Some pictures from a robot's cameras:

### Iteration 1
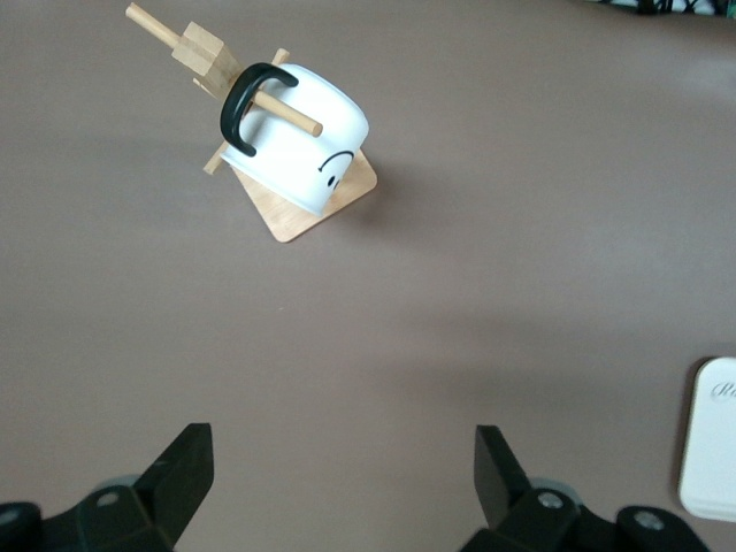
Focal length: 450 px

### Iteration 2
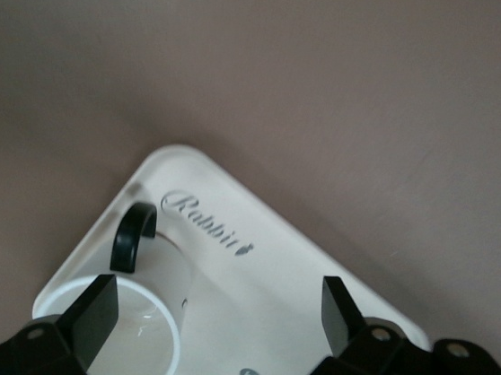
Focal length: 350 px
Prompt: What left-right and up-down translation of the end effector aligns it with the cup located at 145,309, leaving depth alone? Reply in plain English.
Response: In the plane at right angles to the fingers, the tool must move to align with the cup located at 145,309 by 6.6 cm to the left and 6.2 cm down.

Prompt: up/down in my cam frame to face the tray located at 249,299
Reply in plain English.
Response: In my own camera frame, to point at the tray located at 249,299 I have to go down.

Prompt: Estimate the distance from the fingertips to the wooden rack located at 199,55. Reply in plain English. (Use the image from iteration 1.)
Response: The wooden rack located at 199,55 is located 24.5 cm from the end effector's fingertips.

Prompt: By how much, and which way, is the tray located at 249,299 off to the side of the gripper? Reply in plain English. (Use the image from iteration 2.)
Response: The left-right offset of the tray located at 249,299 with respect to the end effector is 1.7 cm to the right.

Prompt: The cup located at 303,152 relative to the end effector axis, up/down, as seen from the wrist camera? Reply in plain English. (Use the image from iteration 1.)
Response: Viewed through the wrist-mounted camera, the cup located at 303,152 is displaced vertically from the gripper's boresight by 14.1 cm up.

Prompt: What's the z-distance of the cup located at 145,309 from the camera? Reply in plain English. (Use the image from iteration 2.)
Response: The cup located at 145,309 lies at roughly 27.2 cm from the camera.

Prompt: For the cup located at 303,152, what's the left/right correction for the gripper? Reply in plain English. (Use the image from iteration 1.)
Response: The arm's lateral step to align the jaws with the cup located at 303,152 is 4.0 cm to the left.

